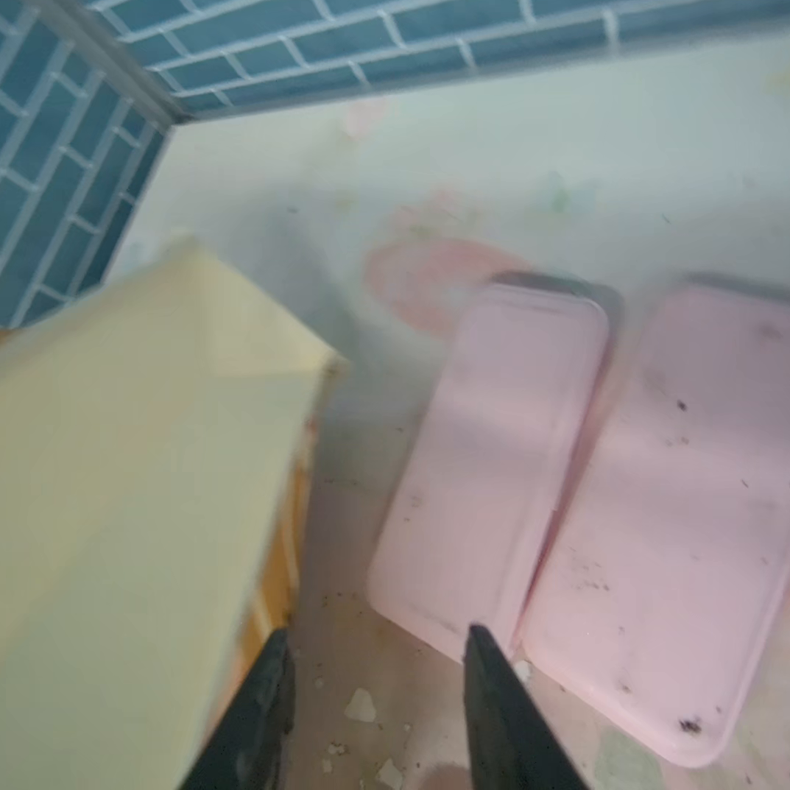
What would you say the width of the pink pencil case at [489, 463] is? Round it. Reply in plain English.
The width across the pink pencil case at [489, 463] works out to 9 cm.
